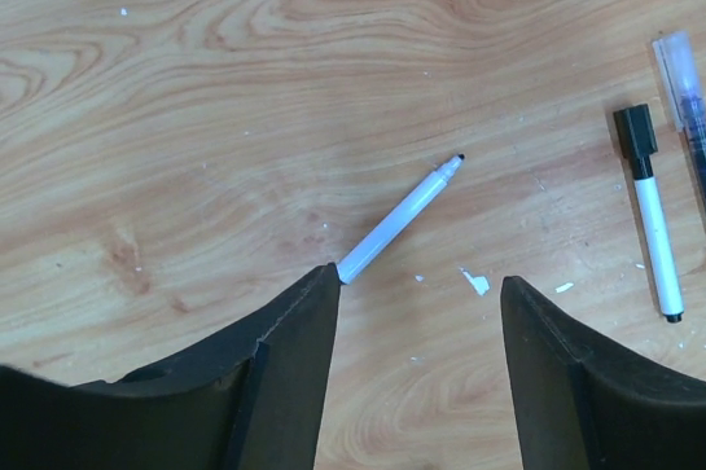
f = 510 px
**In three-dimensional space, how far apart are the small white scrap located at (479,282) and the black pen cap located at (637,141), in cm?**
9.7cm

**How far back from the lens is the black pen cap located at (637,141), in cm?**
22.6cm

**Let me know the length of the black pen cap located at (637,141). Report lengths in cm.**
3.2cm

